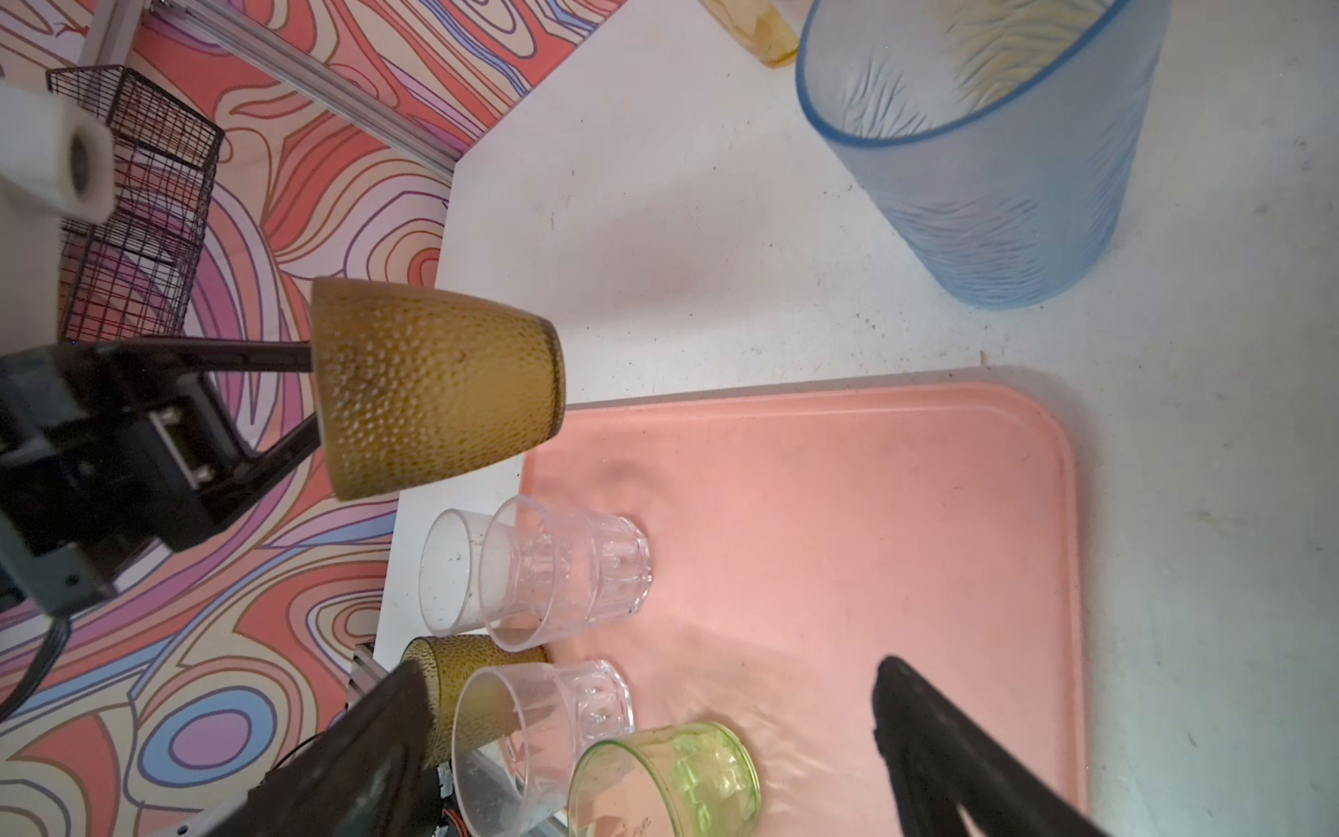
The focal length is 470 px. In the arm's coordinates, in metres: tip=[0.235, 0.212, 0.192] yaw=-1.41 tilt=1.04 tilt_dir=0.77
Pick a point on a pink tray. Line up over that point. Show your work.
Pink tray: pixel (858, 524)
Going straight down, the gripper lands at: (901, 625)
Error right in the image ~ -0.013 m
Error up in the image ~ 0.044 m
Image right, in the arm's axes = (cos(yaw), sin(yaw)) = (cos(-1.41), sin(-1.41)) = (0.160, -0.987)
Image up, in the arm's axes = (-sin(yaw), cos(yaw)) = (0.987, 0.160)
Move = error right * image right + error up * image up = -0.013 * (0.160, -0.987) + 0.044 * (0.987, 0.160) = (0.041, 0.020) m
Goal = tip + move = (0.235, 0.212) + (0.041, 0.020) = (0.276, 0.232) m
Length of the move = sqrt(0.041**2 + 0.020**2) = 0.046 m
Lined up already (within 0.02 m)? 0.046 >= 0.02, so no
